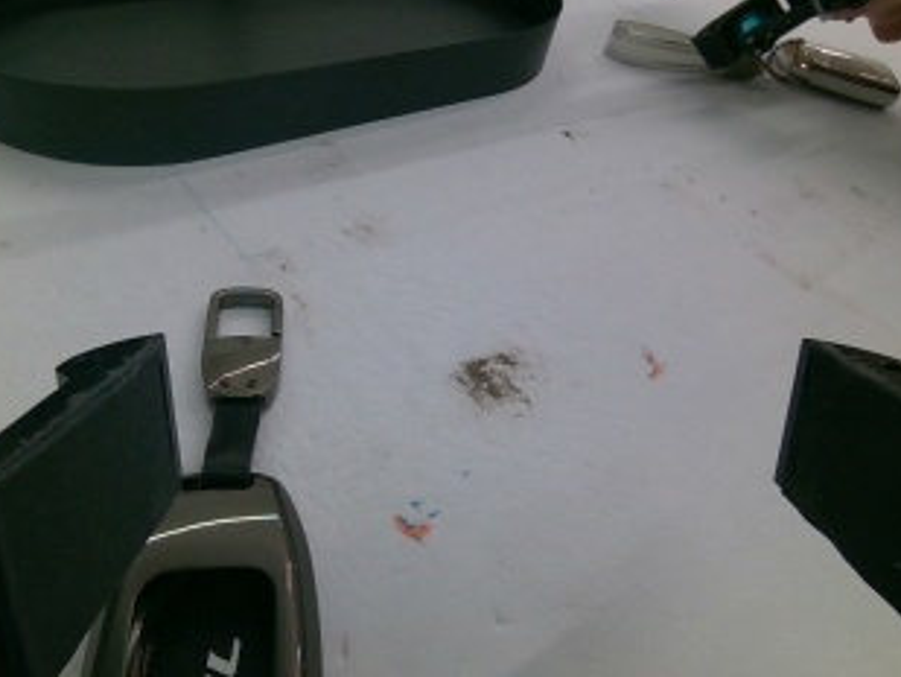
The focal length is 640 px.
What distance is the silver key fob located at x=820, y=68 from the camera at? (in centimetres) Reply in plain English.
The camera sees the silver key fob located at x=820, y=68 at a depth of 37.8 cm.
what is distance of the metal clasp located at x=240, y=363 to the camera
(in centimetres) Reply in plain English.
The photo places the metal clasp located at x=240, y=363 at a depth of 17.0 cm.
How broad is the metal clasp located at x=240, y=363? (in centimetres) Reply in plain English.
Side to side, the width of the metal clasp located at x=240, y=363 is about 2.0 cm.
